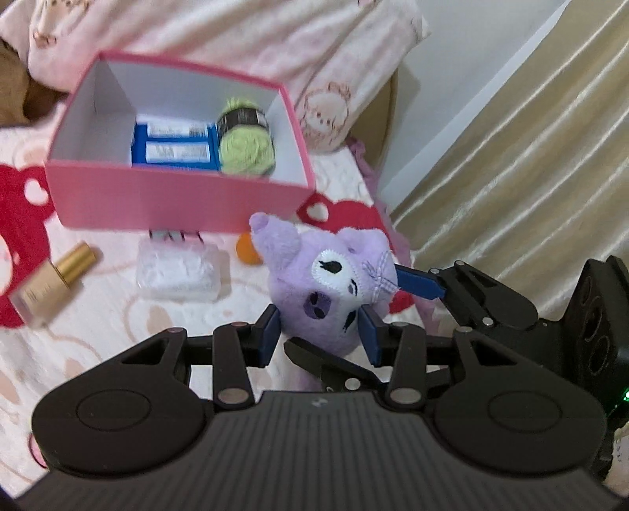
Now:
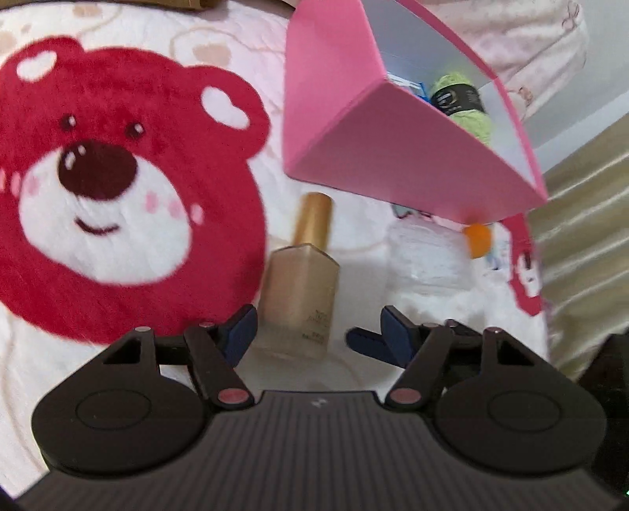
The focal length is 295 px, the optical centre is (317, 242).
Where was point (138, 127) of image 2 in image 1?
out of view
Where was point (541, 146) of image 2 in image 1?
[434, 137]
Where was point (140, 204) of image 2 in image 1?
out of view
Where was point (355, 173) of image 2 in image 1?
[94, 218]
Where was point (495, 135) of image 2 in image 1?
[280, 142]
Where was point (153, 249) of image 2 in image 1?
out of view
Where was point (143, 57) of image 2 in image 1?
out of view
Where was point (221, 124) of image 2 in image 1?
[33, 205]
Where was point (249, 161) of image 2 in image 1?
[45, 225]
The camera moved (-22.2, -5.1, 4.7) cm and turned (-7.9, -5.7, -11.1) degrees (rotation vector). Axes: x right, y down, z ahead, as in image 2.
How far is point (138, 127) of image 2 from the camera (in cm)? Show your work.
In image 1: out of view, so can't triangulate
Estimated depth ≈ 15.2 cm
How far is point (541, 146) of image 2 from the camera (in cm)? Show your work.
In image 1: (434, 137)
Lens distortion: too large to triangulate
Estimated depth ≈ 77.8 cm
